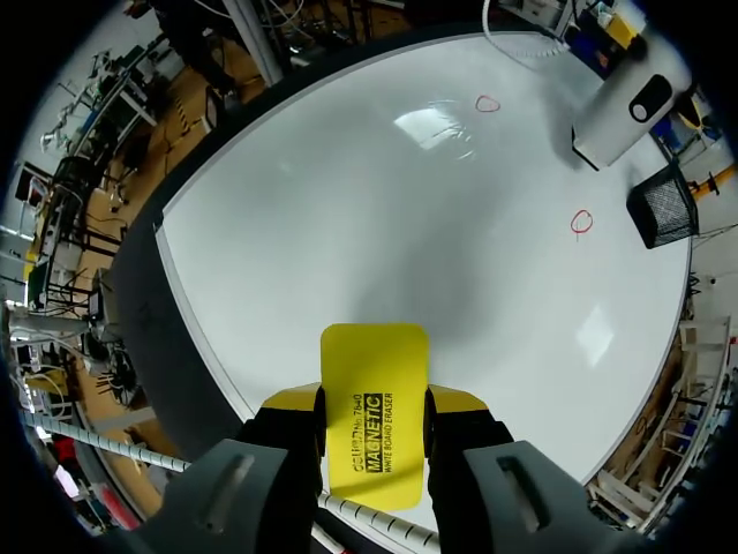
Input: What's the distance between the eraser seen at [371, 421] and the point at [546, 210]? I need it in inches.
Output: 8.6in
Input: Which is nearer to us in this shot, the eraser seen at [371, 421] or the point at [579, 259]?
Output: The eraser seen at [371, 421]
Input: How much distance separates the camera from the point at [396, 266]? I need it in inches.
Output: 6.9in
